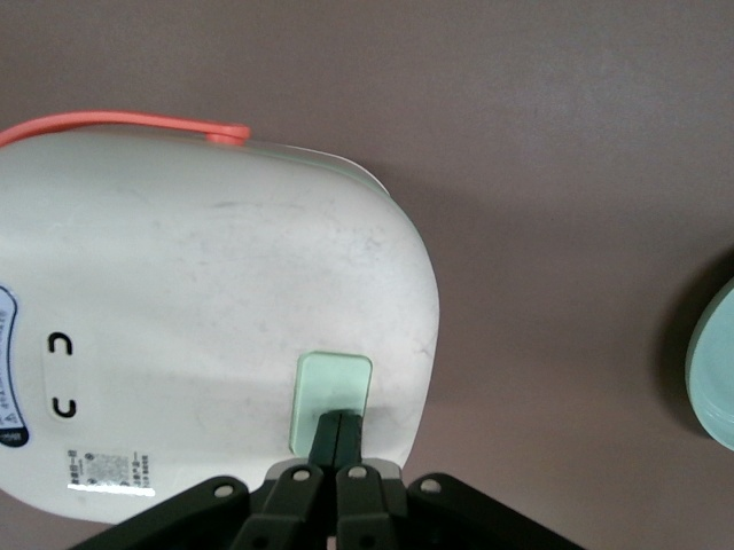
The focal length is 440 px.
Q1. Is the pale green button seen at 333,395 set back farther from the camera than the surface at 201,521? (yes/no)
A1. yes

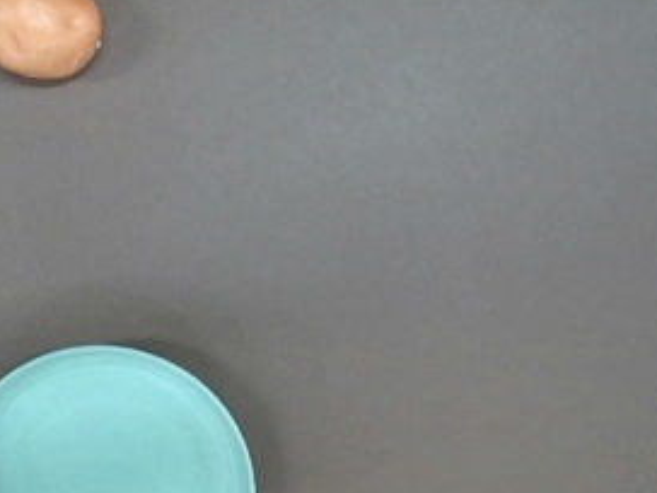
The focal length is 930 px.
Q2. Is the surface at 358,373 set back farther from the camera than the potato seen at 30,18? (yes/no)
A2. yes

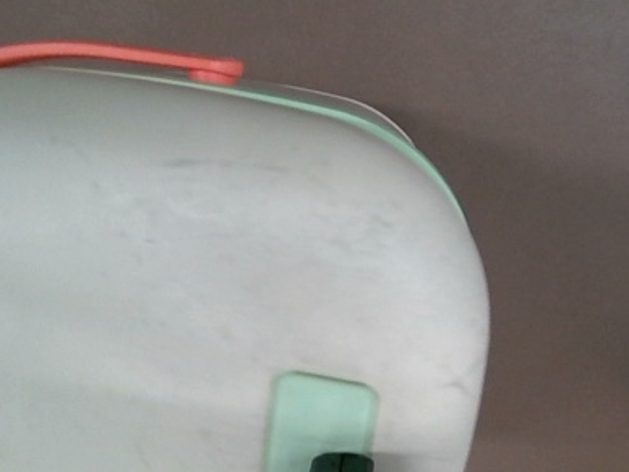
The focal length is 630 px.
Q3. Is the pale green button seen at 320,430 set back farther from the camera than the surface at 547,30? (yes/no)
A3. no

